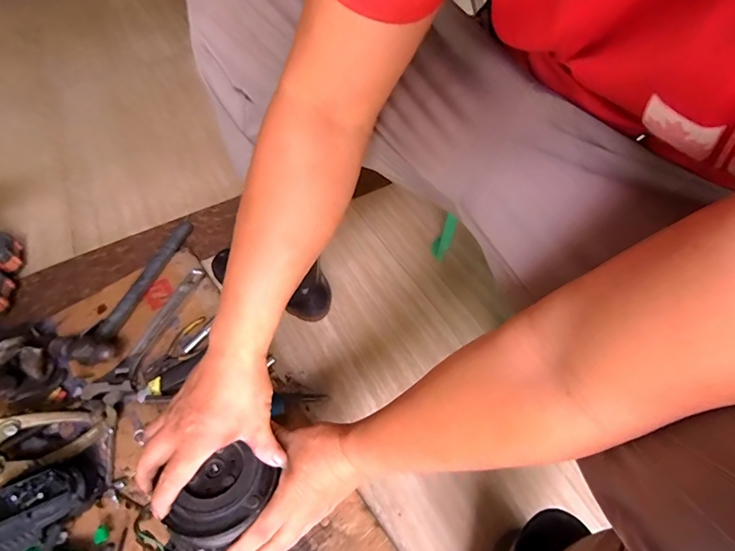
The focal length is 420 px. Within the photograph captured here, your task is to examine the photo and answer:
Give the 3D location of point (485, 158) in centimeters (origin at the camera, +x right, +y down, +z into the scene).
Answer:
(10.2, -10.1, 35.9)

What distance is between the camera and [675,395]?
0.186 metres

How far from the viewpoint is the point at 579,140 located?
32.0 cm

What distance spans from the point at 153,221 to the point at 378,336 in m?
0.589

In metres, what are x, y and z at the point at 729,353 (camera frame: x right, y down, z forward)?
(0.145, 0.031, 0.165)

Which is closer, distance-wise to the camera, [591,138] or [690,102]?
[690,102]

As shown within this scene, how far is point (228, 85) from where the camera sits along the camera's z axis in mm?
488

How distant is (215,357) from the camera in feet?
1.199

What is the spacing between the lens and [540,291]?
1.031 feet

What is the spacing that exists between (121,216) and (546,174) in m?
0.956

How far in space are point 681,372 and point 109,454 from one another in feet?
2.290

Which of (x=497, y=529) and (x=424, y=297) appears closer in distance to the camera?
(x=497, y=529)

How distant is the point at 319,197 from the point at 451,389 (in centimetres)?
19.0

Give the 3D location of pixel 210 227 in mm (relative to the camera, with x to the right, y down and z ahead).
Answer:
(-347, -107, 924)

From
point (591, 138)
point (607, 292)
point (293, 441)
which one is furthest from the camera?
point (293, 441)

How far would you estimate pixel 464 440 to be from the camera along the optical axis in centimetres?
27.0

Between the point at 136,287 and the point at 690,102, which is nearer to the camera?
the point at 690,102

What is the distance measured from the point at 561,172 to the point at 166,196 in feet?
3.080

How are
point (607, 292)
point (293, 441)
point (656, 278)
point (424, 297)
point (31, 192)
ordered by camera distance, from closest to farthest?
point (656, 278), point (607, 292), point (293, 441), point (424, 297), point (31, 192)

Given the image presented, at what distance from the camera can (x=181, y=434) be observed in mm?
350

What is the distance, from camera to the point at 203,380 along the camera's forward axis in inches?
14.22

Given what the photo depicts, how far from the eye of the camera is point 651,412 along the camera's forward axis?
19.8 cm

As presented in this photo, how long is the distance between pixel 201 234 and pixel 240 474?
61.7 centimetres
